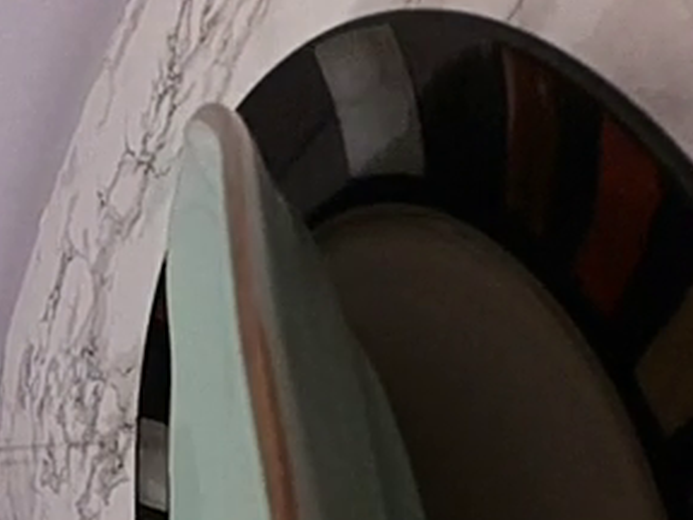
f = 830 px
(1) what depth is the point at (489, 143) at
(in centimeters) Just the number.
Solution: 12.2
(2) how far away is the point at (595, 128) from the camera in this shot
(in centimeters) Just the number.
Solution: 9.6
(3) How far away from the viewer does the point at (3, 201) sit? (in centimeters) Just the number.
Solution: 57.2
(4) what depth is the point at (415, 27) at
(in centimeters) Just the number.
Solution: 12.9
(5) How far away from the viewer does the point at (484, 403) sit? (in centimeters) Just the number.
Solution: 12.7
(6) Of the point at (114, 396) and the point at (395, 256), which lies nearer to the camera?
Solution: point at (395, 256)
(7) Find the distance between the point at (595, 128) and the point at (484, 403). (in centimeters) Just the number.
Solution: 5.0
